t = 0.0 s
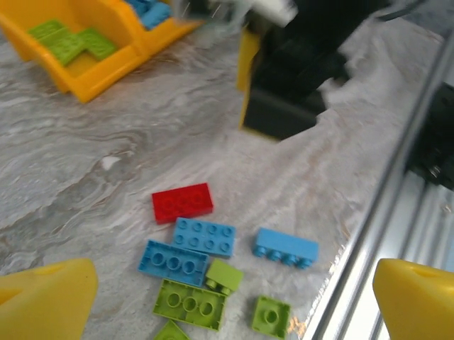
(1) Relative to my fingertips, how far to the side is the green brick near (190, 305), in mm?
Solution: Best guess: 40 mm left.
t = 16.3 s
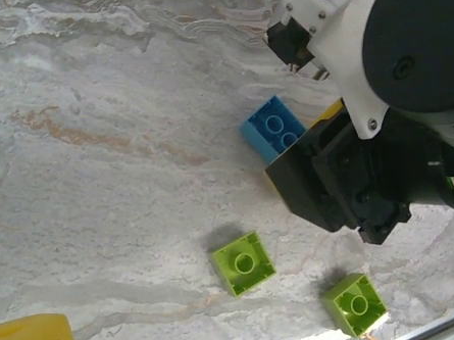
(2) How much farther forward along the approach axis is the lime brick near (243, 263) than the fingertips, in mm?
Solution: Looks like 148 mm.
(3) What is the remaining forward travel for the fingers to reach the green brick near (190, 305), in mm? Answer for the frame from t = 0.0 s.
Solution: 111 mm or so.
